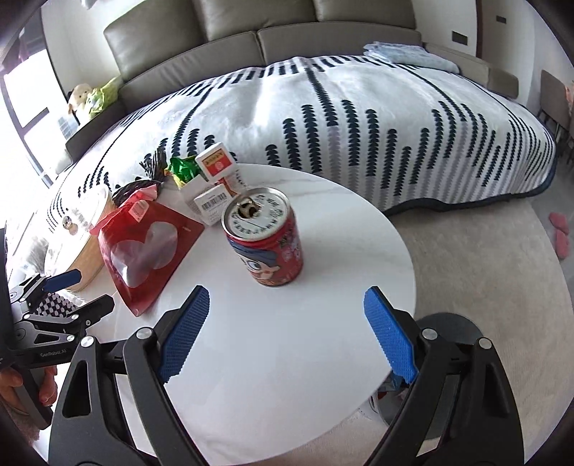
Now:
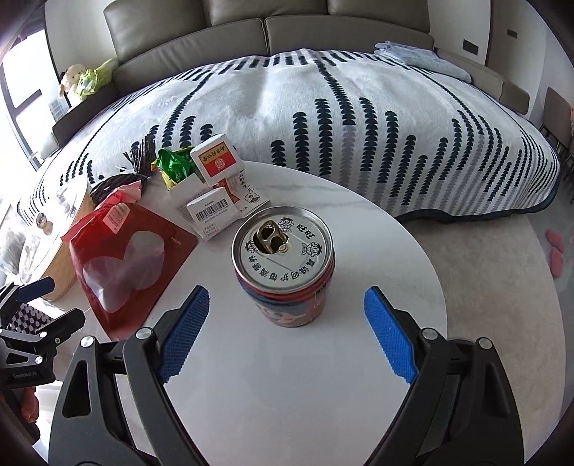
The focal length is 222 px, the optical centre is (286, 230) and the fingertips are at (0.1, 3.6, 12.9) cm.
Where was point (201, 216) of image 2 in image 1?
[206, 206]
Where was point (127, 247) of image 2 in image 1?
[148, 233]
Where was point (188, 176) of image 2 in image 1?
[195, 177]
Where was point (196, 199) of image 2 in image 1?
[201, 194]
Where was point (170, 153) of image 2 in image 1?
[179, 160]
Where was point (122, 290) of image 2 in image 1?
[143, 269]
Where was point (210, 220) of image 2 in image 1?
[213, 209]
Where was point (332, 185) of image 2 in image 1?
[315, 177]
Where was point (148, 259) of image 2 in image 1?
[164, 243]
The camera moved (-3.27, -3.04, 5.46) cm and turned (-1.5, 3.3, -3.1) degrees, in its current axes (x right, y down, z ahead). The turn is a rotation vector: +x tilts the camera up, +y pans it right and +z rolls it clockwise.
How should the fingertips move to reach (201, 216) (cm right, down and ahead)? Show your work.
Match in image 1: (206, 206)
Lens distortion: small
Without the rotation = (206, 206) rotated by (1.5, -3.3, 3.1) degrees = (193, 195)
Disparity in y = 195 - 216 = -21 px
Pixels from centre = 195 - 230 = -35 px
Depth = (focal length * move down - pixels from centre * move ahead) / disparity = (222 * (-3.04) - (-35) * 5.46) / (-21) = (-674.88 - (-191.1)) / (-21) = -483.78 / (-21) = 23.0 cm
Right of the camera ≈ -9.3 cm
Down from the camera ≈ -1.6 cm
From the fingertips = (right, down, depth) - fingertips = (-9.3, -1.6, 23.0) - (0.1, 3.6, 12.9) = (-9.4, -5.2, 10.1) cm
Between the fingers? no
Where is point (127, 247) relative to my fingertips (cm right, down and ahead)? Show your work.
Match in image 1: (148, 233)
Lens distortion: too large to triangulate
Estimated depth ≈ 18.6 cm
Right of the camera ≈ -16.4 cm
Down from the camera ≈ 1.7 cm
From the fingertips = (right, down, depth) - fingertips = (-16.4, 1.7, 18.6) - (0.1, 3.6, 12.9) = (-16.5, -1.9, 5.7) cm
Between the fingers? no
